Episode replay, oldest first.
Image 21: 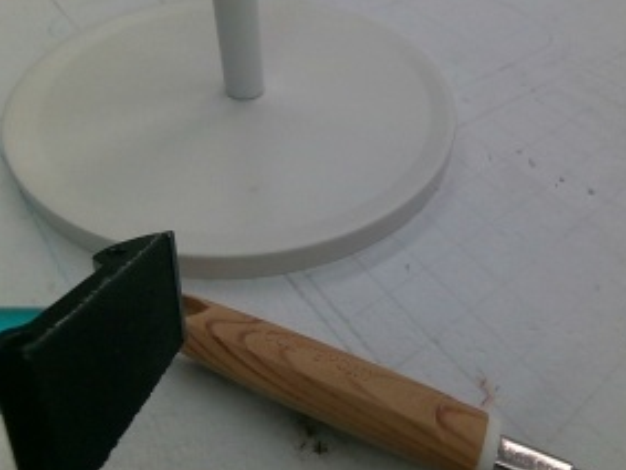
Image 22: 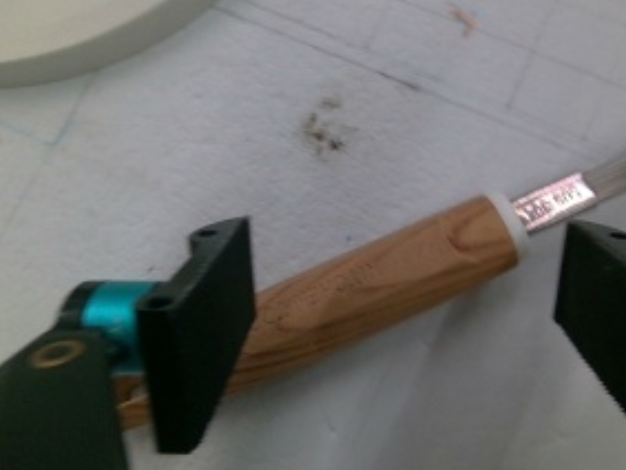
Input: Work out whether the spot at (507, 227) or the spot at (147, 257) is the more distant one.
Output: The spot at (147, 257).
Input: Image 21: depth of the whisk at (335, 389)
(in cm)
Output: 13.5 centimeters.
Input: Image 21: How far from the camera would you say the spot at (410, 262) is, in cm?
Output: 18.8 centimeters.
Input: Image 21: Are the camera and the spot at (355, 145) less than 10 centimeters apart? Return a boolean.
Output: False
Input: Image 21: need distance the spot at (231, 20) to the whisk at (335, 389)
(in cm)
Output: 15.9 centimeters.
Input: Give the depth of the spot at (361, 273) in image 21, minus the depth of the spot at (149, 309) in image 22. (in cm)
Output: 11.3 centimeters.
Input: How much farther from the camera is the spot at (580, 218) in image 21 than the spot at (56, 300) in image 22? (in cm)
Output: 5.7 centimeters.
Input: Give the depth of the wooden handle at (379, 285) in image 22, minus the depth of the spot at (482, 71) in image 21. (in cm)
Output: -16.5 centimeters.
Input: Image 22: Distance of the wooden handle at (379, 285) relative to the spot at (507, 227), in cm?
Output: 3.6 centimeters.
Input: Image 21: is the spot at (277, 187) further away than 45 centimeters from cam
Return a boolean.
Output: False
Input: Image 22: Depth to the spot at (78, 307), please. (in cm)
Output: 8.0 centimeters.
